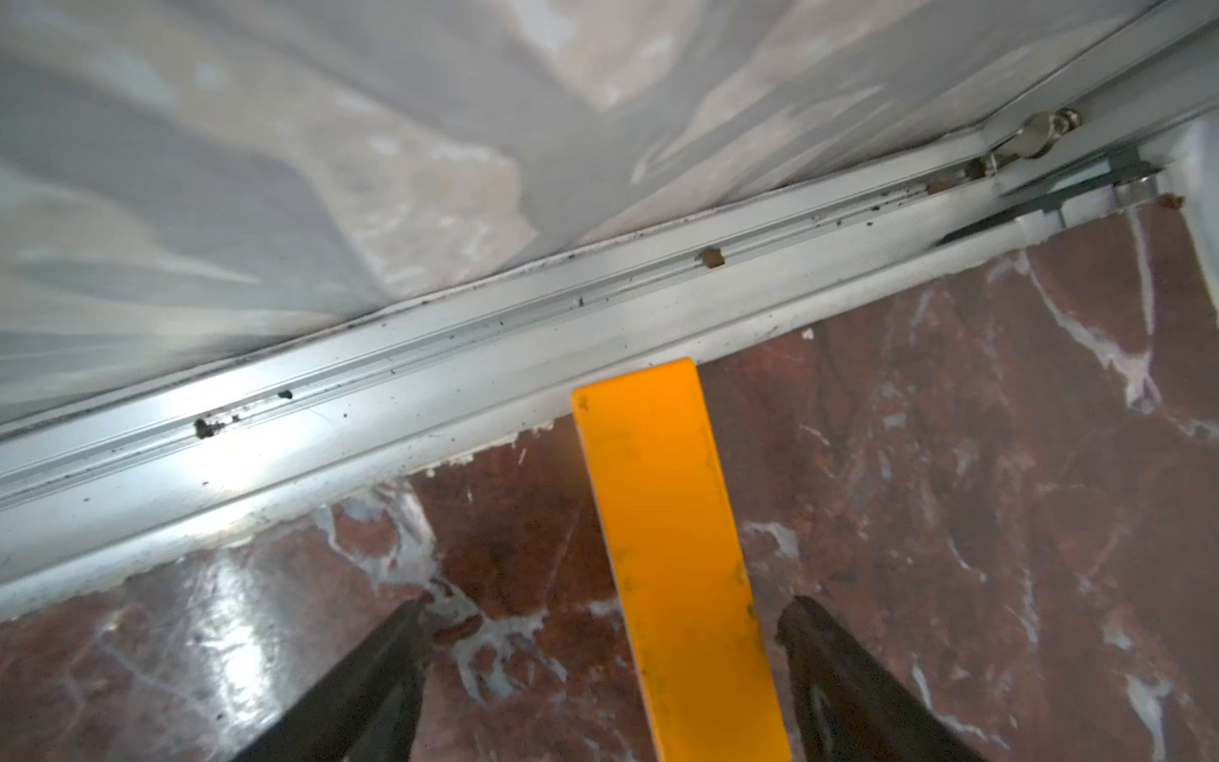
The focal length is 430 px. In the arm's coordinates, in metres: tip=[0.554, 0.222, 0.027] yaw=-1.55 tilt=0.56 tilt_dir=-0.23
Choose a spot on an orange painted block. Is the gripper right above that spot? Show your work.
Orange painted block: at (640, 414)
Spot straight below the gripper: (601, 602)
Error right in the image ≈ 0.006 m
Error up in the image ≈ 0.043 m
Image right, in the arm's axes = (cos(yaw), sin(yaw)) = (cos(-1.55), sin(-1.55)) = (0.021, -1.000)
Image up, in the arm's axes = (-sin(yaw), cos(yaw)) = (1.000, 0.021)
Move = error right · image right + error up · image up = 0.006 · (0.021, -1.000) + 0.043 · (1.000, 0.021) = (0.043, -0.005) m
Target = tip + move = (0.554, 0.222) + (0.043, -0.005) = (0.597, 0.217) m
Distance to move = √(0.043² + (-0.005)²) = 0.043 m
Lined up (within 0.02 m)? 0.043 ≥ 0.02, so no
